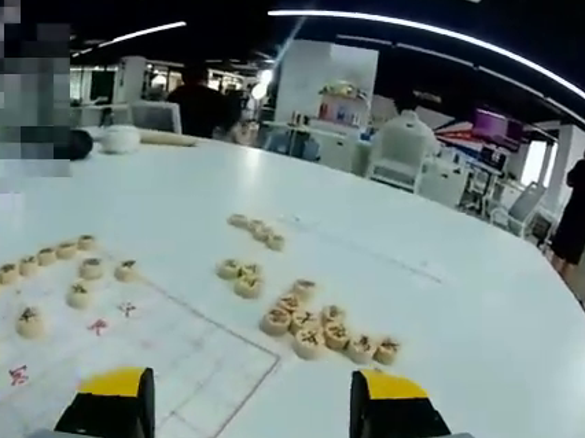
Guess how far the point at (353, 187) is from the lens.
Approximately 83.3 cm.
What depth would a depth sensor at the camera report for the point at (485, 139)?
Approximately 251.5 cm.
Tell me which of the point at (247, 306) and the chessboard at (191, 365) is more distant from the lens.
The point at (247, 306).
